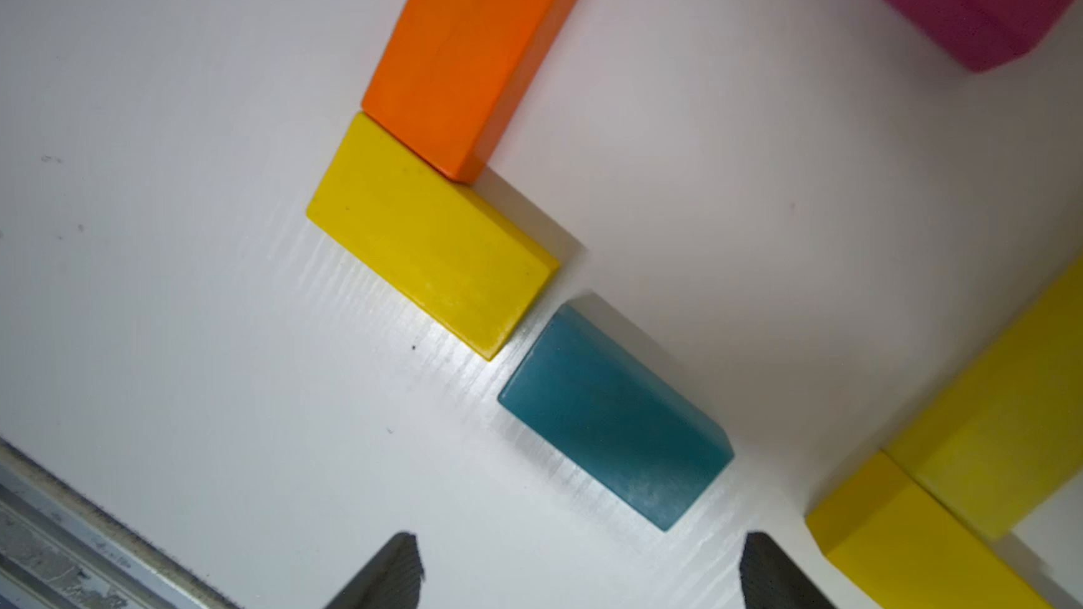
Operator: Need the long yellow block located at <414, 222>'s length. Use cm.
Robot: Roughly 5.9 cm.
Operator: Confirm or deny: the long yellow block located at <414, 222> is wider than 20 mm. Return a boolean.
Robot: True
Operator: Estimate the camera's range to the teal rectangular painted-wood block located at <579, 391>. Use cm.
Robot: Roughly 11.0 cm.
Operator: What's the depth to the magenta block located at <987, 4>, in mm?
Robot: Roughly 85 mm.
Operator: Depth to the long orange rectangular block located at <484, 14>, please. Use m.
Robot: Roughly 0.097 m.
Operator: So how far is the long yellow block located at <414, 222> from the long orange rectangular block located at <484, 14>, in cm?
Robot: Roughly 4.8 cm.
